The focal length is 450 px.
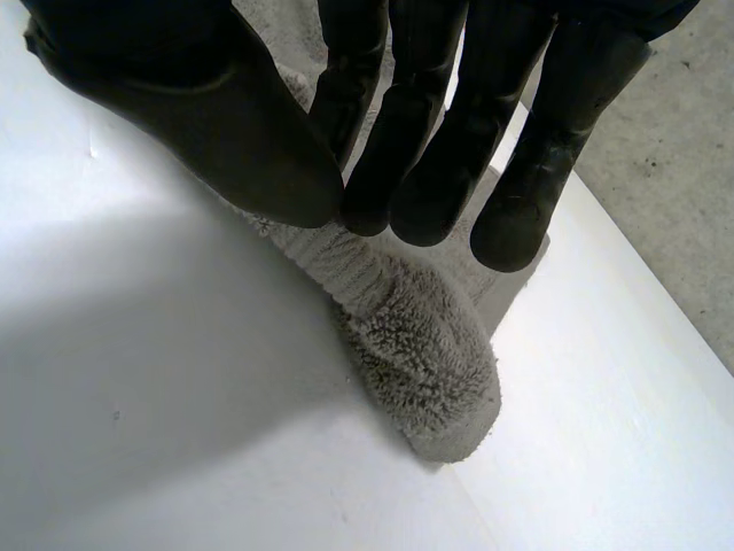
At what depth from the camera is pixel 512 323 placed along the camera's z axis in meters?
0.27

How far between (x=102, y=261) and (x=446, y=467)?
14.1cm

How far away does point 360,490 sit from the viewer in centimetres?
14.5

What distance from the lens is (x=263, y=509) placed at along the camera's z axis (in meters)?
0.12

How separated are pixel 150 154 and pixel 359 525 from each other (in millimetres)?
148

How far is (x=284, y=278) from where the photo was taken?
17.5 centimetres

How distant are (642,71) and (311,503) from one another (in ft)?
2.12

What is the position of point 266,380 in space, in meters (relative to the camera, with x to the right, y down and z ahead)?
(-0.031, 0.035, 0.145)

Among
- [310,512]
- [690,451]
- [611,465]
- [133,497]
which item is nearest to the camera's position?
[133,497]

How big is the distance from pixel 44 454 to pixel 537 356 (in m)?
0.24

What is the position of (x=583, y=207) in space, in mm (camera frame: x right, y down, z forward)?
(265, -78, 541)

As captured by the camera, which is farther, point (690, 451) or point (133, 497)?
point (690, 451)

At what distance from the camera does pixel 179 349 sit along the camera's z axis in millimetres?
132

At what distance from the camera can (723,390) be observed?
488 mm

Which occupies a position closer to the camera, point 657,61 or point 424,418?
point 424,418

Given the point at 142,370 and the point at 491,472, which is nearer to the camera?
the point at 142,370

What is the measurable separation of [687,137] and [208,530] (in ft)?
2.14

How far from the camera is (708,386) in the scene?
0.46m

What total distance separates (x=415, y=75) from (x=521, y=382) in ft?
0.57

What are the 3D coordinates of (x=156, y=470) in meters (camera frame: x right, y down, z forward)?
(-0.052, 0.049, 0.112)

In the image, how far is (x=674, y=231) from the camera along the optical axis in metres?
0.57

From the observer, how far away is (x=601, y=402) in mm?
285

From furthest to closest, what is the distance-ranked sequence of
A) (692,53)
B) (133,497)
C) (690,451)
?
(692,53) → (690,451) → (133,497)
